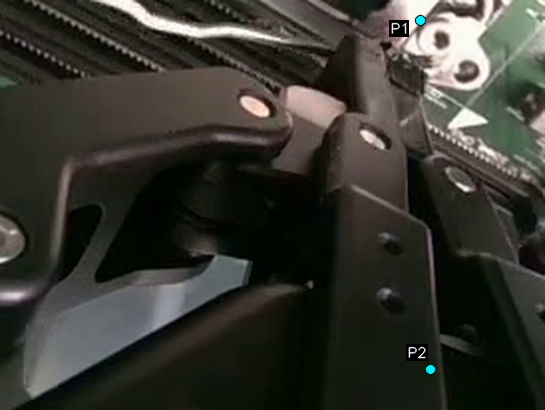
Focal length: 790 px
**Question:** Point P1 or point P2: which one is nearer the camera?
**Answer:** Point P2 is closest.

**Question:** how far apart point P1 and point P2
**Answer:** It's about 9.2 cm.

